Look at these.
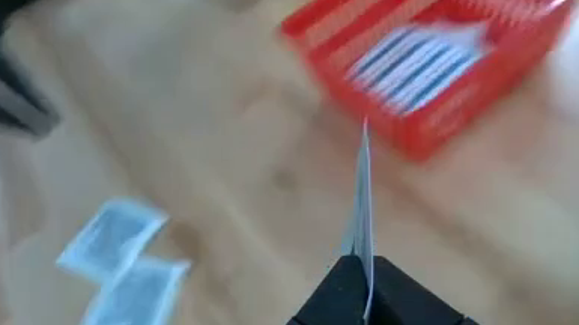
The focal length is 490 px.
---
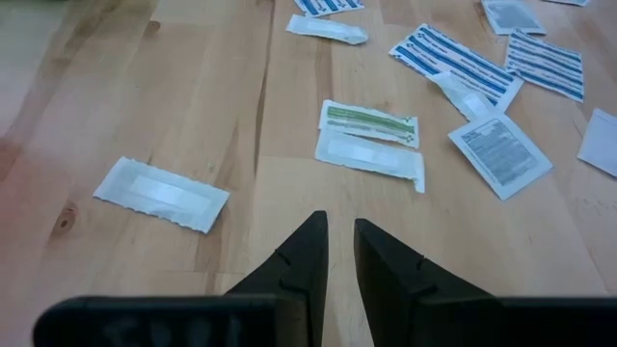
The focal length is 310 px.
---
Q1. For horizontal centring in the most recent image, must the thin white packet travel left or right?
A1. right

